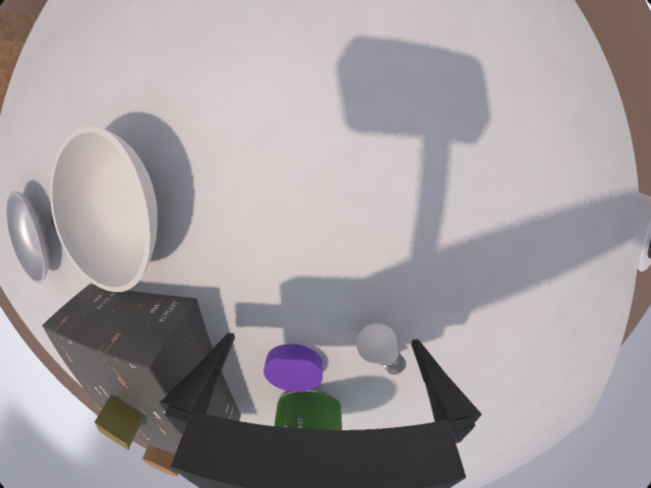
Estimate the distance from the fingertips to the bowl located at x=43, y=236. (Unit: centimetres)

23.5 centimetres

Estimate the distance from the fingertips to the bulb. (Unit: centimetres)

3.4 centimetres

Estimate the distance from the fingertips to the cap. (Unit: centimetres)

3.0 centimetres

